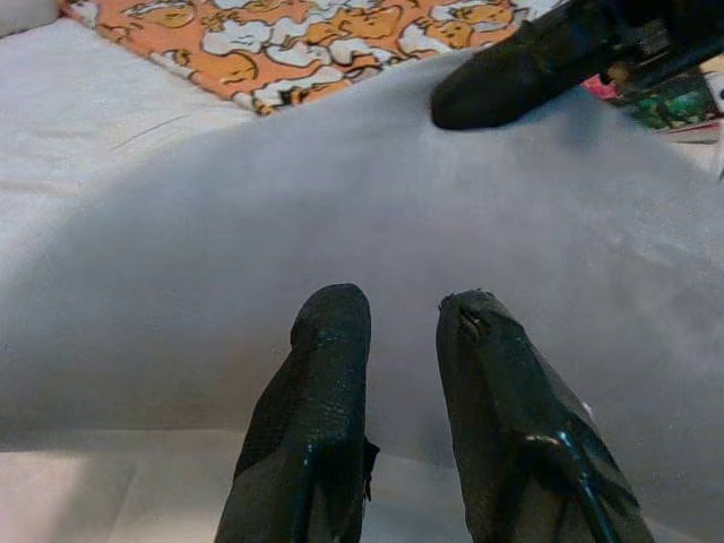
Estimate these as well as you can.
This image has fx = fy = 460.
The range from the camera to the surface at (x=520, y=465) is 6.1 cm.
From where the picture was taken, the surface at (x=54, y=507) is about 27.1 cm away.
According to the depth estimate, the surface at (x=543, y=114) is 19.6 cm from the camera.
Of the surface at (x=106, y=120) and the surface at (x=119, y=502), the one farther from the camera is the surface at (x=106, y=120).
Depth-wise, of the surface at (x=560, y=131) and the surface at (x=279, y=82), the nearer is the surface at (x=560, y=131).
